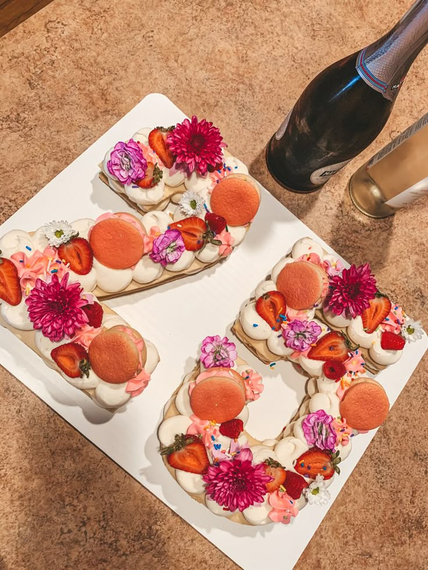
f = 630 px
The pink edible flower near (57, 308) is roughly 5.7 centimeters across.
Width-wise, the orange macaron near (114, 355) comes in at 5.1 centimeters.
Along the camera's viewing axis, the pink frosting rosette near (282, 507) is 59.4 centimeters out.
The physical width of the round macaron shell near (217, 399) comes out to 5.2 centimeters.
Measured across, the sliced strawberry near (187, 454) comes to 3.5 centimeters.
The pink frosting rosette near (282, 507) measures 2.8 centimeters across.
